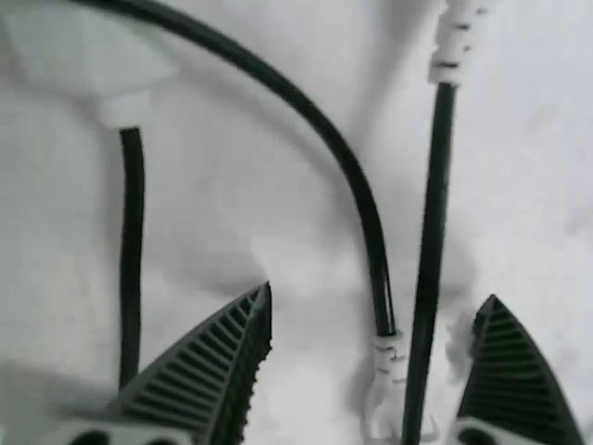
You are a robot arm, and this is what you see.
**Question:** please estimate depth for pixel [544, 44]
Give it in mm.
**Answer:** Roughly 100 mm

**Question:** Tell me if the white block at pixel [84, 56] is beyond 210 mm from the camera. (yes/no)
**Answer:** No

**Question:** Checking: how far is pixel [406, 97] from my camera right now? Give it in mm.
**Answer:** Roughly 105 mm

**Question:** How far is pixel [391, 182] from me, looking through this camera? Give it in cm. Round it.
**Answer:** Roughly 11 cm

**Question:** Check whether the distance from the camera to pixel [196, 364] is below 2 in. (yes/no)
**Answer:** No

